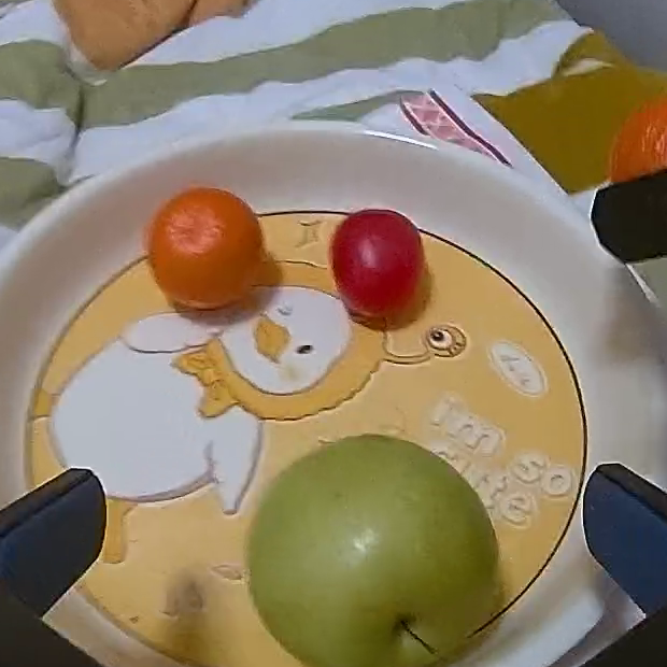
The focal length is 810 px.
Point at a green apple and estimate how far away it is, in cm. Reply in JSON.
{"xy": [371, 542], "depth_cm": 14.6}
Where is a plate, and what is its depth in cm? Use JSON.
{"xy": [533, 368], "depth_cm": 23.9}
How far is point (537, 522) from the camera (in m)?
0.205
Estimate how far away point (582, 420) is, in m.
0.224
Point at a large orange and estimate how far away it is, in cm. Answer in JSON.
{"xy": [203, 237], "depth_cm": 23.7}
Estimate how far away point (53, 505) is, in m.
0.125
